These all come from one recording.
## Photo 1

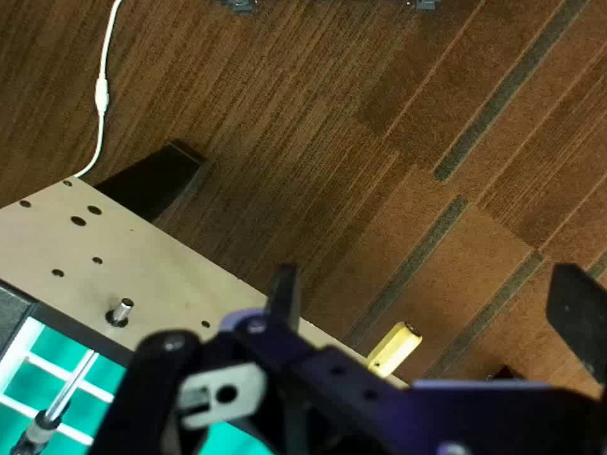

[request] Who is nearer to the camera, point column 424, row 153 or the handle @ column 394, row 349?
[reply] It looks like the handle @ column 394, row 349 is nearer.
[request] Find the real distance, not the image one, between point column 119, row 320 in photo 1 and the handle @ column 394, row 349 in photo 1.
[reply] Around 33.0 cm.
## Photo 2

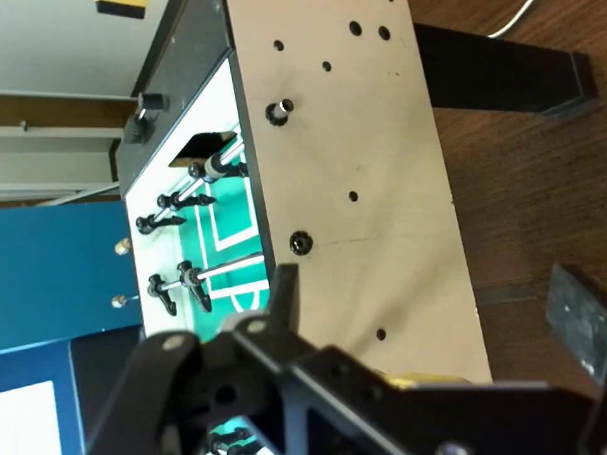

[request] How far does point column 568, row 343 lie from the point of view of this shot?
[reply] Its depth is about 14.1 cm.
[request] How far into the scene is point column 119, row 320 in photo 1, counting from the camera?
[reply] 55.6 cm.
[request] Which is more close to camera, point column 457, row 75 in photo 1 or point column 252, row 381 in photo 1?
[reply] That would be point column 252, row 381 in photo 1.
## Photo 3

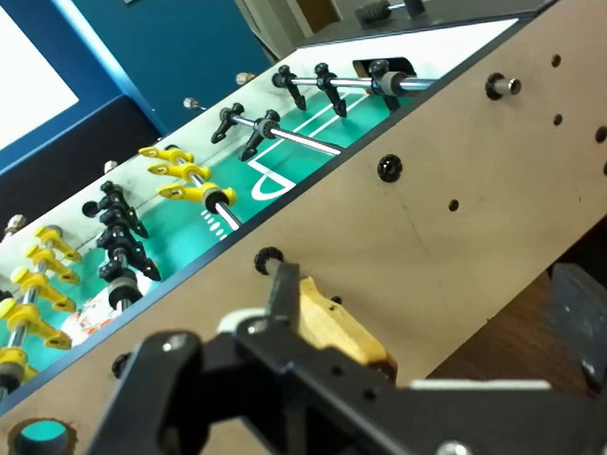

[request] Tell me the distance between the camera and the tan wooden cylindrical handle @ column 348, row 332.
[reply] Looks like 27.2 cm.
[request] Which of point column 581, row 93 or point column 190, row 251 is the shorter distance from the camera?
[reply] Point column 581, row 93, it seems.
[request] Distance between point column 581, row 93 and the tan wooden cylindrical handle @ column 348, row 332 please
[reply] The distance is about 42.3 cm.
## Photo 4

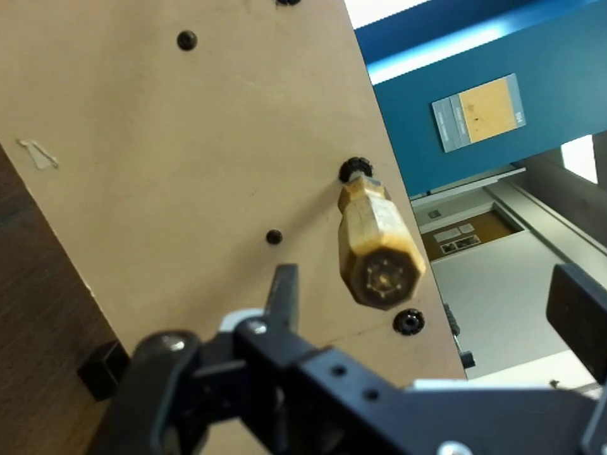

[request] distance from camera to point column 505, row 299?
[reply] Close to 300.5 cm.
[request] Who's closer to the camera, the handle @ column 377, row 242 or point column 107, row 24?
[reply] The handle @ column 377, row 242, I think.
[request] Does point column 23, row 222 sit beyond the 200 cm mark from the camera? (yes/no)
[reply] no
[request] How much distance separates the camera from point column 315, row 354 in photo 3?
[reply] It's about 9.7 cm away.
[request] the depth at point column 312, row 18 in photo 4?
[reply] About 33.2 cm.
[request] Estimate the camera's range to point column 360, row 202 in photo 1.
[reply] That's 128.5 cm.
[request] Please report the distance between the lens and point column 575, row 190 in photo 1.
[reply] About 124.1 cm.
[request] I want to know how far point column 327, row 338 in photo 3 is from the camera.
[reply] Depth: 27.8 cm.
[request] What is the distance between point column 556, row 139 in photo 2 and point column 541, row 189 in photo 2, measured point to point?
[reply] 11.3 cm
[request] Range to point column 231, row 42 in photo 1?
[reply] Close to 116.4 cm.
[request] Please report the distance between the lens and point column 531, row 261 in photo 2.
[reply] It's 104.8 cm away.
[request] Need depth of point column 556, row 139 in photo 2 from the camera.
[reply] Approximately 97.8 cm.
